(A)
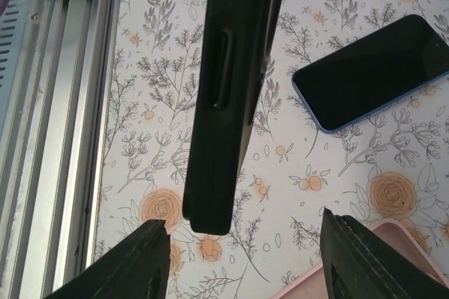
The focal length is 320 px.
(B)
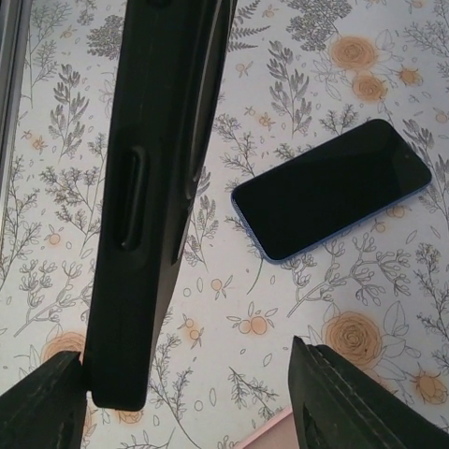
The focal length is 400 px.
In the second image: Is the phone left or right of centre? Right
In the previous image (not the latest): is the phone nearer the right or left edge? Right
